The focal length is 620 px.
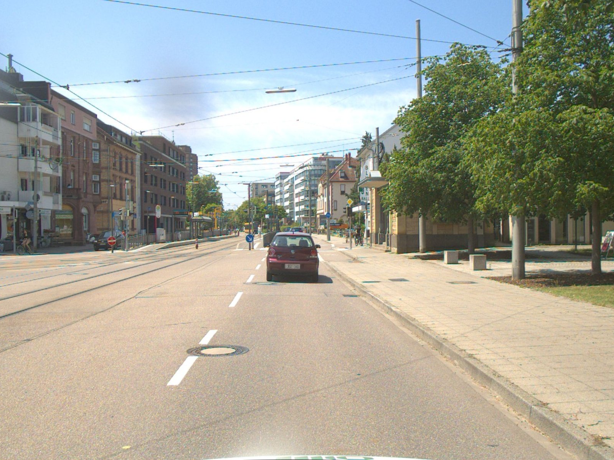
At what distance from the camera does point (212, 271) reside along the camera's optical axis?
77.3 ft

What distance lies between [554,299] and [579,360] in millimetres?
5802

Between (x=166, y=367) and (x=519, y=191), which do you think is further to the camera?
(x=519, y=191)

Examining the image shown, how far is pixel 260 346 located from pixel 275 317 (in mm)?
2854

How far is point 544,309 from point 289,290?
696cm

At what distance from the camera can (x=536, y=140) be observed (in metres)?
16.2

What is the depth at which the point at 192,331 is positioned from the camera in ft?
31.0

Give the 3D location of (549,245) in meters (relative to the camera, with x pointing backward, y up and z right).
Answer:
(-34.98, -0.82, 13.54)

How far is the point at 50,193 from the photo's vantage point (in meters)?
53.7

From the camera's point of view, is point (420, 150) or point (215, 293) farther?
point (420, 150)

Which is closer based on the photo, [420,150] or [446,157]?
[446,157]

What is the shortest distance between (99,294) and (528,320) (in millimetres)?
10610

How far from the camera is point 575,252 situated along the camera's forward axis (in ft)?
100

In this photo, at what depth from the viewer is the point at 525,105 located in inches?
663

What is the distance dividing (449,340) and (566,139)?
29.9 feet

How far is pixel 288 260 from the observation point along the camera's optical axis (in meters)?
18.2

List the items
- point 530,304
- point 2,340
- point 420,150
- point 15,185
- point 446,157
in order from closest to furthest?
point 2,340 → point 530,304 → point 446,157 → point 420,150 → point 15,185

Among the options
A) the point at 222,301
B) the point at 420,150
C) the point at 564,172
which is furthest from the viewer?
the point at 420,150

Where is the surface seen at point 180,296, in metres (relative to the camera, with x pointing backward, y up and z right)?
(-14.72, -1.51, -3.01)

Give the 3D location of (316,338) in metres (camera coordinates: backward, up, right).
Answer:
(-8.82, -1.47, 0.13)

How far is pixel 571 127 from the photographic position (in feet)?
49.3

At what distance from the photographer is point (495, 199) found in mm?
19107

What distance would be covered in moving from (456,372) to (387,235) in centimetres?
3275
